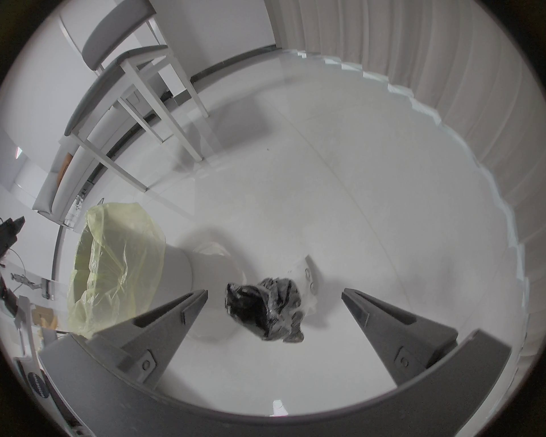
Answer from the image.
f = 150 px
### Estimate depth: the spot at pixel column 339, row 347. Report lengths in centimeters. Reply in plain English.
The distance between the lens and the spot at pixel column 339, row 347 is 21.7 centimetres.

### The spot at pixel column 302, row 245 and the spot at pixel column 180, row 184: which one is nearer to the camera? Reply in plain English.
Out of the spot at pixel column 302, row 245 and the spot at pixel column 180, row 184, closest to the camera is the spot at pixel column 302, row 245.

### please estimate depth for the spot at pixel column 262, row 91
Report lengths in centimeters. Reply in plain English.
The scene depth at the spot at pixel column 262, row 91 is 65.1 centimetres.

